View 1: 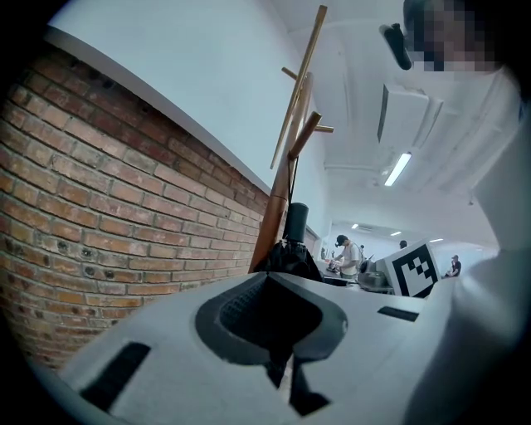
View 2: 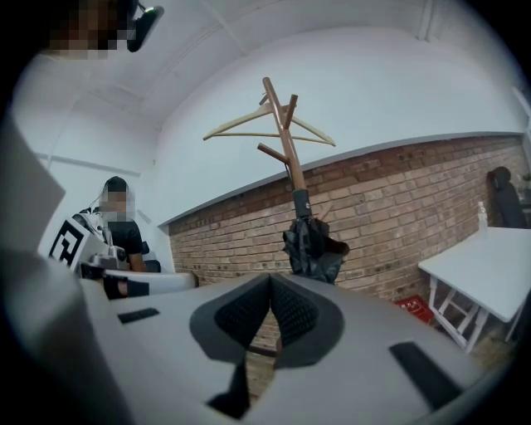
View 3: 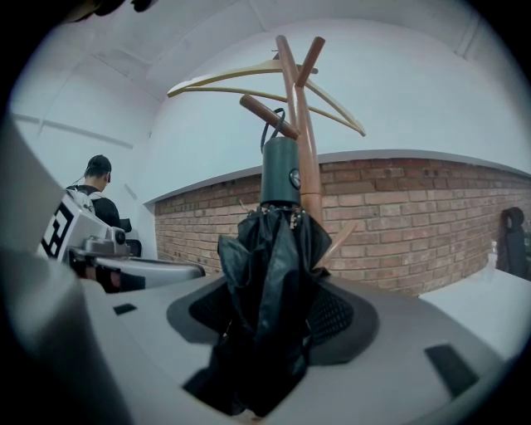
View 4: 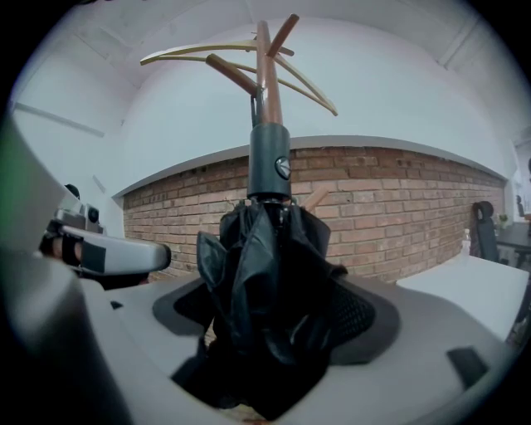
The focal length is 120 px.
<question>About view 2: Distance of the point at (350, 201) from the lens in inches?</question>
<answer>24.4 inches</answer>
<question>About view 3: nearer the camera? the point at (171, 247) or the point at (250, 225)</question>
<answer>The point at (250, 225)</answer>
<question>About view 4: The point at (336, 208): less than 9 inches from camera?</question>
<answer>No</answer>
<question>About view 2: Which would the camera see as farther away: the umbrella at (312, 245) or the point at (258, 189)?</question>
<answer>The point at (258, 189)</answer>
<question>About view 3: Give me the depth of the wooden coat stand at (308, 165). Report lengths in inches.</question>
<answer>5.9 inches</answer>
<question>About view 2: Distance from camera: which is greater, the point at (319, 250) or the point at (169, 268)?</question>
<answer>The point at (169, 268)</answer>
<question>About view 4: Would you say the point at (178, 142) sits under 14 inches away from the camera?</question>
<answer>No</answer>
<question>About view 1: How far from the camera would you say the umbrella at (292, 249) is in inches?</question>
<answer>6.5 inches</answer>
